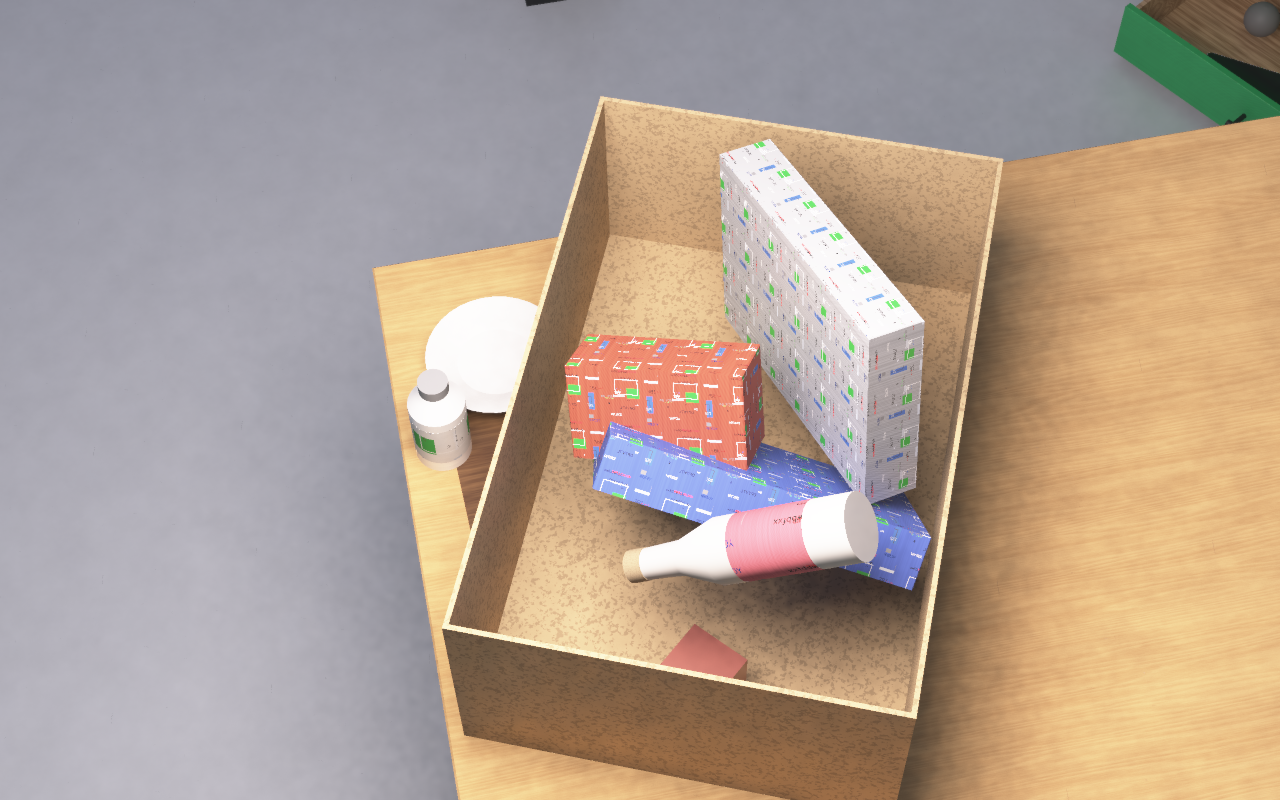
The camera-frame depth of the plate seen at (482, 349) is two hundred fourteen centimetres.
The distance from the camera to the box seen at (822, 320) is one hundred eighty centimetres.
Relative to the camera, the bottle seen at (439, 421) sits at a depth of one hundred ninety-nine centimetres.
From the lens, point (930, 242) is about two hundred twelve centimetres away.
